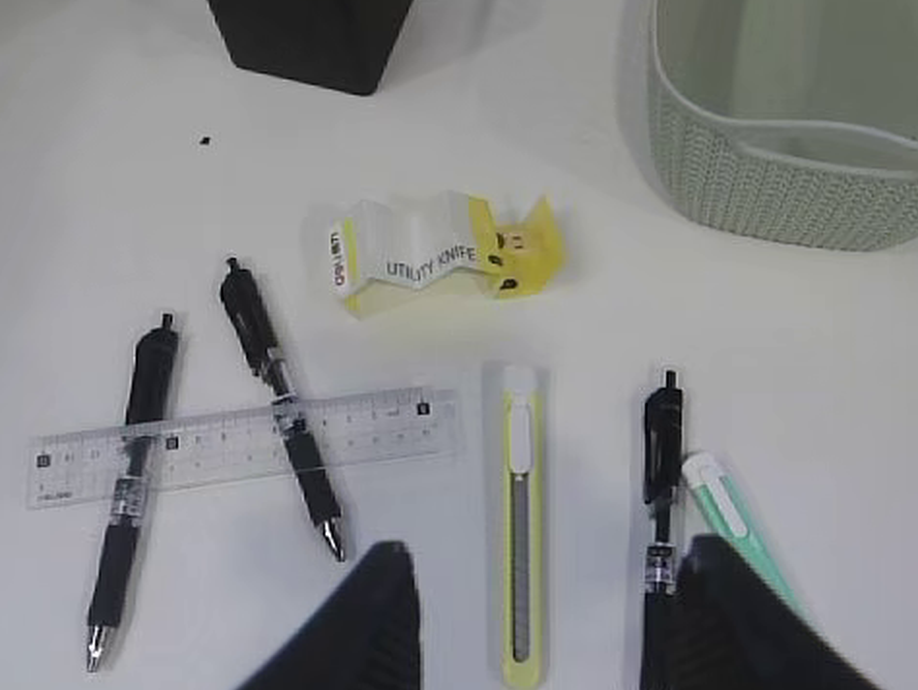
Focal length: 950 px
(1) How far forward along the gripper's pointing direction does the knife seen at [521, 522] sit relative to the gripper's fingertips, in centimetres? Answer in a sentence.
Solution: The along-axis distance from the fingertips to the knife seen at [521, 522] works out to 21.3 centimetres.
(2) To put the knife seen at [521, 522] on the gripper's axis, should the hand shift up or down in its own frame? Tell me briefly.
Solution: Shift down.
